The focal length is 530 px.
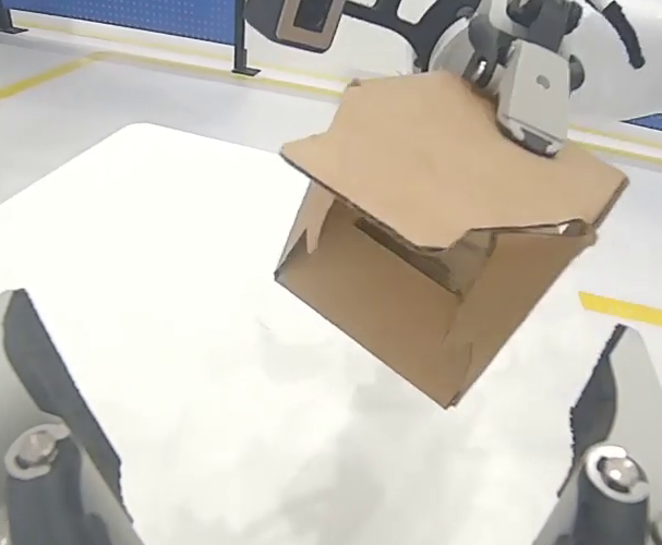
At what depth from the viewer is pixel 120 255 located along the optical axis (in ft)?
1.585

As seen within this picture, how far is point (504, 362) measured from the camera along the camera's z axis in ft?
1.476

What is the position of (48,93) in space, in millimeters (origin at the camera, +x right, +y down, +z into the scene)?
(-1339, -850, 2500)

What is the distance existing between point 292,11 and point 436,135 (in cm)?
11.5

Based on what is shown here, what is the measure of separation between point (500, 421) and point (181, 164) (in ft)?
1.571

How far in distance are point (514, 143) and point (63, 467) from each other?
14.9cm

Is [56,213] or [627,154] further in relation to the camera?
[627,154]

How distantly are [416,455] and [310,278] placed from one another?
0.719 feet

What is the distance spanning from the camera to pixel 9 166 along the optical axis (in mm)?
1857

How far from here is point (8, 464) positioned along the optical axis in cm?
7.4

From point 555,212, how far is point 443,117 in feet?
0.155

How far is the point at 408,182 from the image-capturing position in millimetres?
134

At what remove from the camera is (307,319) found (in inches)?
17.81

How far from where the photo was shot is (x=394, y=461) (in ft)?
1.132

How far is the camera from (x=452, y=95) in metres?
0.179

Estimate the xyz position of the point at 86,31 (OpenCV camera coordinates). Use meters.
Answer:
(-1.514, -1.497, 3.283)

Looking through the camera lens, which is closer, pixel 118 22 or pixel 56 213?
pixel 56 213

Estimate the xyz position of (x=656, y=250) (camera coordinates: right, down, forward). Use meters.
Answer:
(1.285, -0.090, 2.027)

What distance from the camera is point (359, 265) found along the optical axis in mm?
177

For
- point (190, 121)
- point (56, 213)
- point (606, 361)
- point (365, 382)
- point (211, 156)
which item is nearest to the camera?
point (606, 361)

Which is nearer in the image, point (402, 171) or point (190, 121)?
point (402, 171)

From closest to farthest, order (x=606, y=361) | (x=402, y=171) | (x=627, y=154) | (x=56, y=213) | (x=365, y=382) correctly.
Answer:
(x=606, y=361)
(x=402, y=171)
(x=365, y=382)
(x=56, y=213)
(x=627, y=154)

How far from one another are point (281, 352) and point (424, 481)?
5.81 inches
